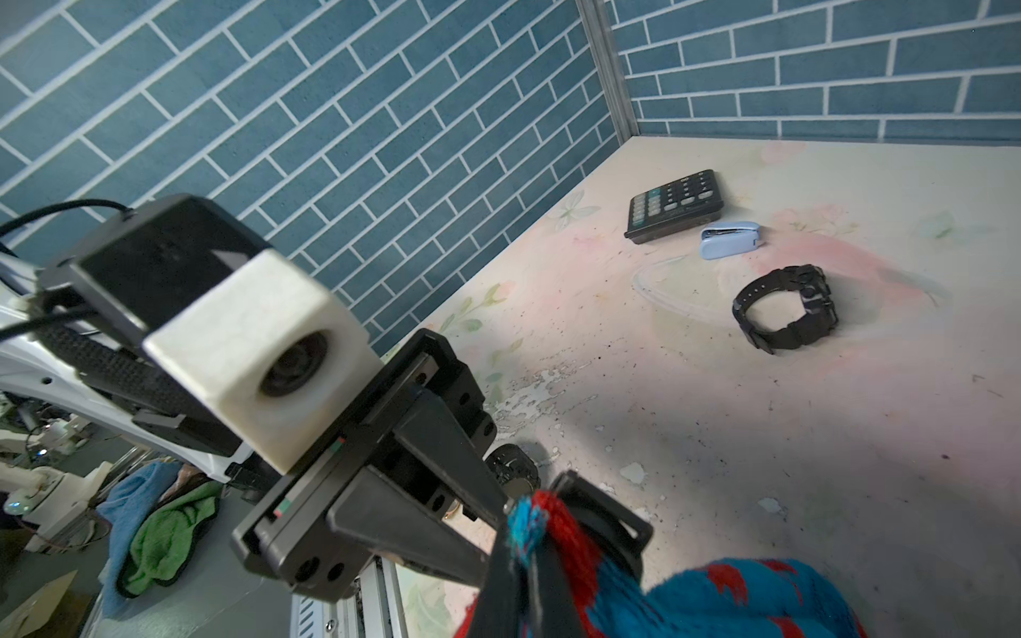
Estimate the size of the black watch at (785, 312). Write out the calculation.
True size ≈ 7.9 cm
Opposite edges: (771, 271), (797, 347)
Size in the image = sqrt((797 - 771)^2 + (347 - 271)^2) = 80 px
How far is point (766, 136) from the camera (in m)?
0.56
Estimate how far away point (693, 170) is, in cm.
56.9
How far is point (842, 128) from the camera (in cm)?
48.0
